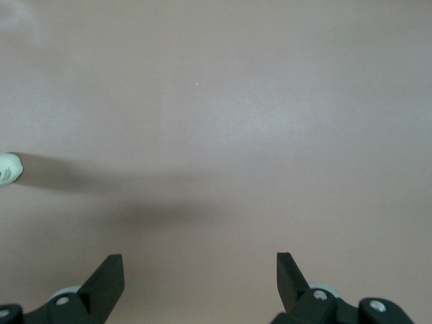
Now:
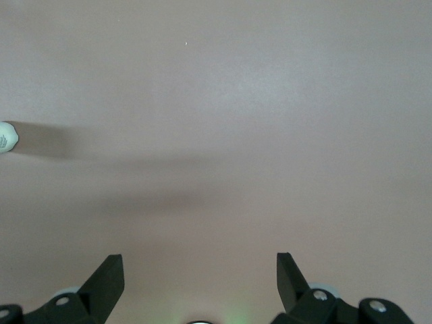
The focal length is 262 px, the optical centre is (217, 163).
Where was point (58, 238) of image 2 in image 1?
[53, 274]
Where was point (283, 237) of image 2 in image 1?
hidden
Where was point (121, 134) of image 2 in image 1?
[126, 170]
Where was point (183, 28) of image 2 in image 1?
[195, 69]
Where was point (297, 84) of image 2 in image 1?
[304, 126]
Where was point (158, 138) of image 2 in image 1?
[164, 174]
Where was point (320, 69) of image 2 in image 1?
[327, 113]
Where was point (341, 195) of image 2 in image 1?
[348, 239]
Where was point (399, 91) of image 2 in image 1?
[405, 137]
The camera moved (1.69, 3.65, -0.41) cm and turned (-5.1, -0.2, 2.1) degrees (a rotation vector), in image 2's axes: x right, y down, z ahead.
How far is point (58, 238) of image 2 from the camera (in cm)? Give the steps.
Same point in image 1: (53, 274)
Lens distortion: small
Without the rotation = (53, 274) rotated by (5.1, 0.2, -2.1) degrees = (63, 253)
Disparity in y = 253 − 238 = 15 px
Pixels from centre = 253 − 163 = 90 px
Depth = (focal length × move down − pixels from centre × move ahead) / disparity = (262 × 3.65 − 90 × (-0.41)) / 15 = (956.3 − (-36.9)) / 15 = 993.2 / 15 = 66.2 cm
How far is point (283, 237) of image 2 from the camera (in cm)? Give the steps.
Same point in image 1: hidden, so can't triangulate
Estimated depth ≈ 65.7 cm
